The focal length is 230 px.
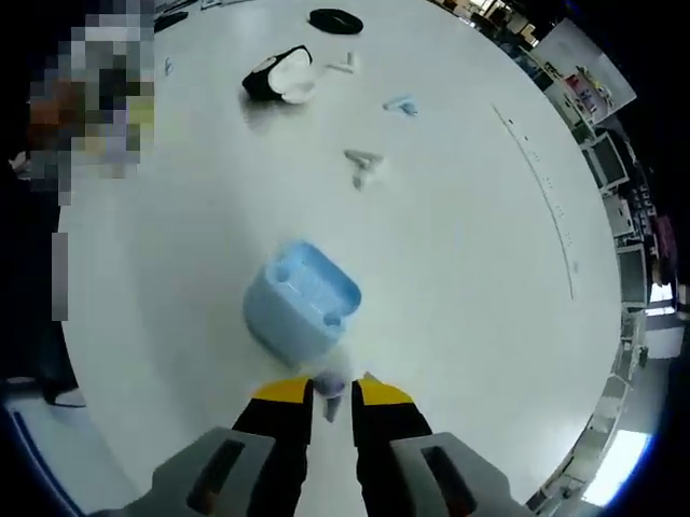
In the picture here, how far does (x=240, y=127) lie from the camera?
0.453 feet

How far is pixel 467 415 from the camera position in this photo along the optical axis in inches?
5.34

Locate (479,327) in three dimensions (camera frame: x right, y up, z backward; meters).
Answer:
(0.109, -0.042, -0.145)

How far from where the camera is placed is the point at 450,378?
137 millimetres

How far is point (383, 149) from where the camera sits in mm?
152

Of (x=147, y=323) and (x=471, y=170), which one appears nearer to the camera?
(x=147, y=323)

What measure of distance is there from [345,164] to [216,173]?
9.1 centimetres

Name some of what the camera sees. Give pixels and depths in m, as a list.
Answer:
- blue case (300, 299): 0.101 m
- pale earbud (332, 389): 0.117 m

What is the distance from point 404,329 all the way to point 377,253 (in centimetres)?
5.1

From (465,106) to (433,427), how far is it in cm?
32.8

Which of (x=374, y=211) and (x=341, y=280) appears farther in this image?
(x=374, y=211)

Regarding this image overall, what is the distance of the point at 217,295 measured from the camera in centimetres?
12.3

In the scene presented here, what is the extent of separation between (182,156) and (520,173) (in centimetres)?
33.7

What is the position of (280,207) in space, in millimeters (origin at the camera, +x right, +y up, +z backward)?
(-35, 41, -135)

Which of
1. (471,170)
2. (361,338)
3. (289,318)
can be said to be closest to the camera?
(289,318)

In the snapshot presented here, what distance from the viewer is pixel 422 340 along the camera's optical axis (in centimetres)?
13.7

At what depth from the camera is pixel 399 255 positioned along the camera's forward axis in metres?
0.142

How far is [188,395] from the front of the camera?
110 mm
